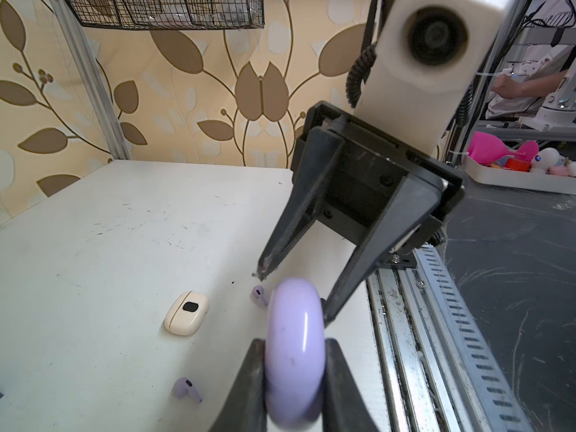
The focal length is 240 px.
Operator: For the shut cream charging case at (186, 313) and the lilac charging case at (296, 351), whose distance to the camera is larger?
1) the lilac charging case
2) the shut cream charging case
Robot: 2
Operator: Need the closer of the spot at pixel (19, 58) and the spot at pixel (558, 79) to the camera.
1) the spot at pixel (19, 58)
2) the spot at pixel (558, 79)
Robot: 1
Operator: How far off is the spot at pixel (521, 329) from whoever took this picture?
1) 0.064m
2) 0.137m
3) 0.291m
Robot: 3
Operator: need distance the lilac charging case at (296, 351) to the spot at pixel (510, 192)
1) 2.198m
2) 1.512m
3) 0.715m
4) 1.040m
Robot: 3
Operator: The spot at pixel (510, 192) farther than the spot at pixel (550, 382) by?
1) 0.144m
2) 0.309m
3) 0.067m
Robot: 2
Operator: Please give distance of the shut cream charging case at (186, 313) from the spot at pixel (558, 79).
1) 2.386m
2) 1.349m
Robot: 2
Operator: Distance of the spot at pixel (19, 58) relative to the spot at pixel (498, 382)?
1) 0.606m
2) 0.381m
3) 0.964m
Robot: 3
